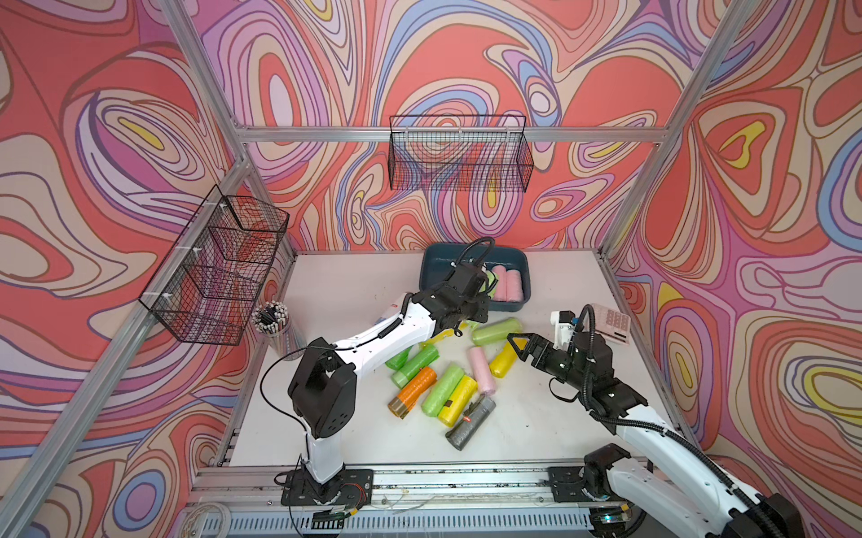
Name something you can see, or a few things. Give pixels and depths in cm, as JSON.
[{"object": "pink roll", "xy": [514, 290], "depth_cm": 106.6}, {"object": "grey trash bag roll", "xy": [464, 431], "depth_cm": 79.4}, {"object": "thin pink trash bag roll", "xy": [480, 362], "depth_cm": 90.5}, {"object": "green roll beside yellow", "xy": [448, 381], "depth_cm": 86.8}, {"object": "yellow roll", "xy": [450, 415], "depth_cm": 82.2}, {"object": "clear cup of pencils", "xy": [271, 317], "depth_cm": 86.9}]
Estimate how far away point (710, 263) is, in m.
0.787
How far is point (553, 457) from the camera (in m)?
0.796
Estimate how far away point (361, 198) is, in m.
1.092
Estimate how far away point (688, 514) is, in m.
0.501
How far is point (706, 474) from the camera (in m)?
0.455
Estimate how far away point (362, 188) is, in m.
1.060
